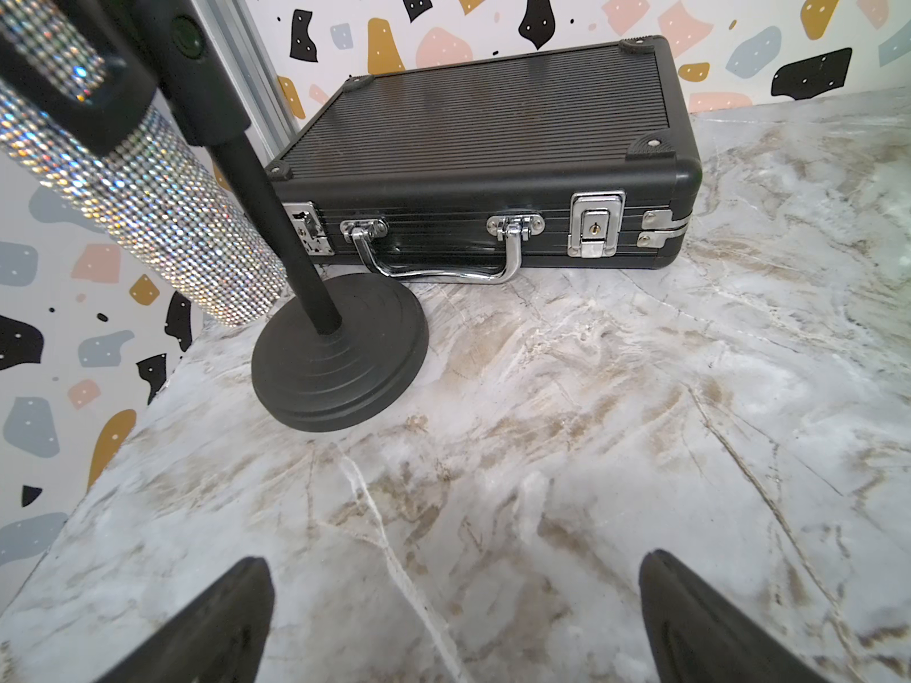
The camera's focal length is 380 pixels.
Looking down the gripper's axis, the fingertips are behind the glittery microphone at (x=150, y=202) by 6.6 cm.
The gripper's vertical error to the glittery microphone at (x=150, y=202), expressed in its own frame, is 7.3 cm up.
The black flat case at (x=483, y=135) lies to the gripper's right.
To be in line with the glittery microphone at (x=150, y=202), the fingertips should slide 9.6 cm to the left.
